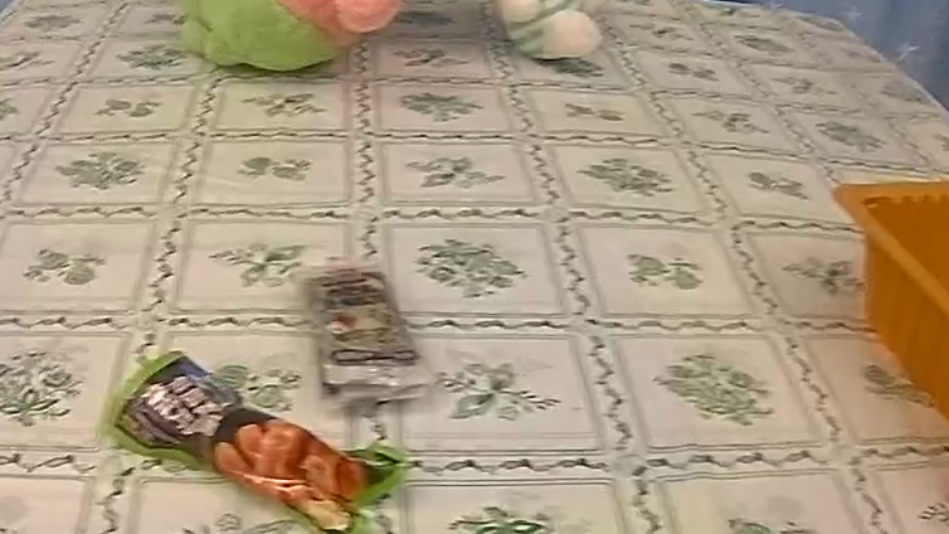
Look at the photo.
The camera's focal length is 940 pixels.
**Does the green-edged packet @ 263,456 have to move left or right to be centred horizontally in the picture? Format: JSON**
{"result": "right"}

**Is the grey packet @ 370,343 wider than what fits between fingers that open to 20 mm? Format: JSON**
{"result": true}

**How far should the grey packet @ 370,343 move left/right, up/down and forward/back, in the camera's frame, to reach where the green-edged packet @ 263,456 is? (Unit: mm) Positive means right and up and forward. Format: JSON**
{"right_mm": -35, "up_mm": -42, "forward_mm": -49}

